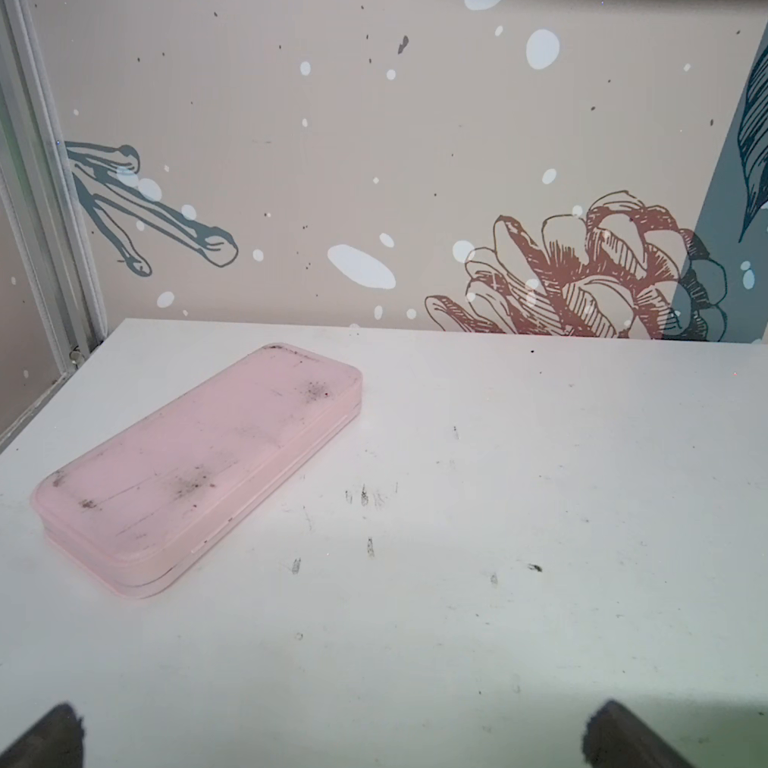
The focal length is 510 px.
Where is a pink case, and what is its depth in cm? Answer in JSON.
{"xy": [152, 496], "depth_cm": 25.6}
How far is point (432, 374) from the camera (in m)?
0.412
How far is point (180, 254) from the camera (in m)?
0.473
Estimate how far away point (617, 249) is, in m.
0.444
